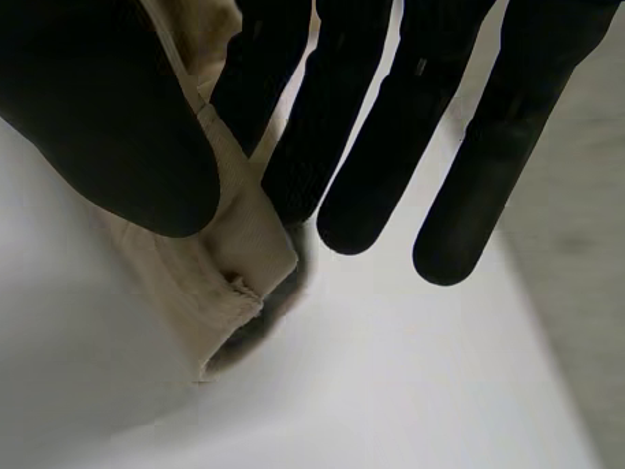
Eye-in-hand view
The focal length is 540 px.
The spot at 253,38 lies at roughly 12.8 cm from the camera.
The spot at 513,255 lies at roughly 65.1 cm from the camera.
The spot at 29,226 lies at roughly 19.5 cm from the camera.
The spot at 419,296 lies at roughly 40.9 cm from the camera.
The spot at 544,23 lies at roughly 11.3 cm from the camera.
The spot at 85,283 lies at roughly 20.2 cm from the camera.
